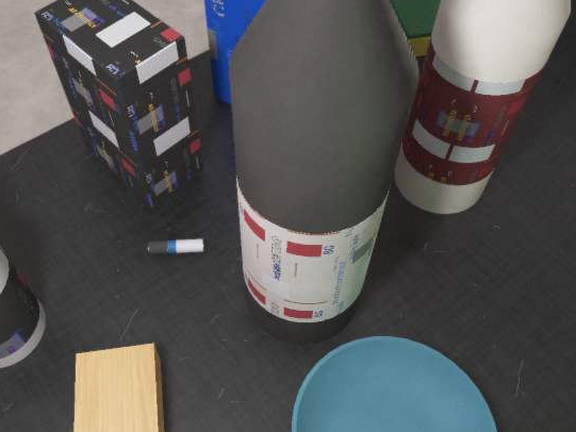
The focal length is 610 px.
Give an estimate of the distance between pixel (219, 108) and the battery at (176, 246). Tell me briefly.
Close to 0.163 m.
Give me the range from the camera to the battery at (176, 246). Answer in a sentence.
The camera is 0.487 m from the battery at (176, 246).
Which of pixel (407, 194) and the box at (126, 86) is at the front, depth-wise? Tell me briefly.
The box at (126, 86).
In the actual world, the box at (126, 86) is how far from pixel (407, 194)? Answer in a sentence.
They're about 0.252 m apart.
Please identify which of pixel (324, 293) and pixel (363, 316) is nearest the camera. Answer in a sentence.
I'd say pixel (324, 293).
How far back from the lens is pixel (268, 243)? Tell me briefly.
Somewhere near 0.349 m.
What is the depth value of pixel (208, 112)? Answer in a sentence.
The camera is 0.582 m from pixel (208, 112).
